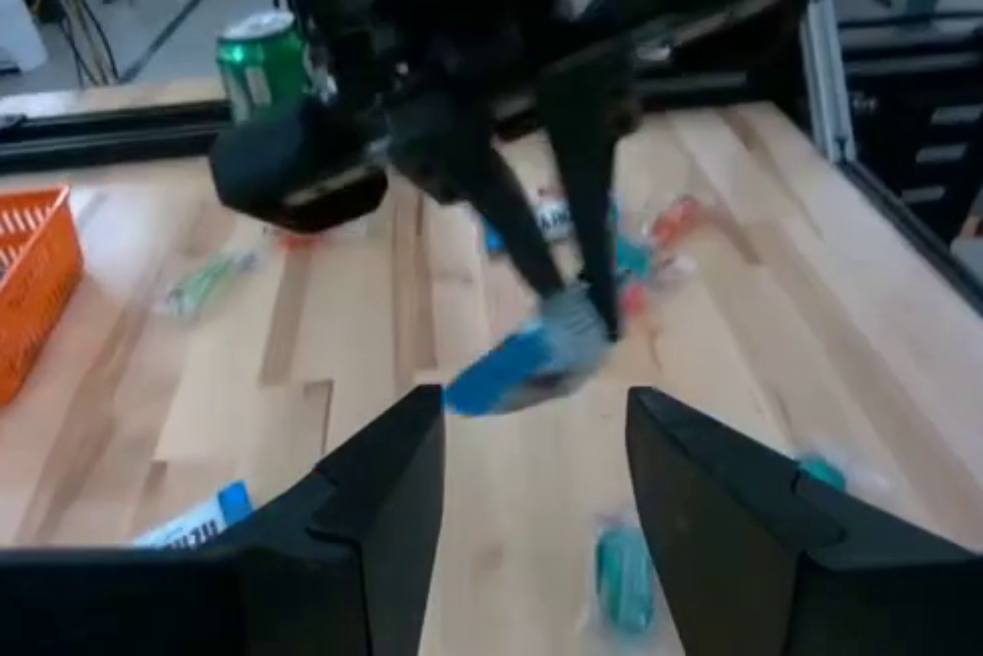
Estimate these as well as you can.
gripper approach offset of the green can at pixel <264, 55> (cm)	36.1
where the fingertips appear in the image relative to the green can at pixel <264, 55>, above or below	below
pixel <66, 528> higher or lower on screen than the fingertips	lower
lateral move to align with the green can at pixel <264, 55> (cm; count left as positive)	15.3
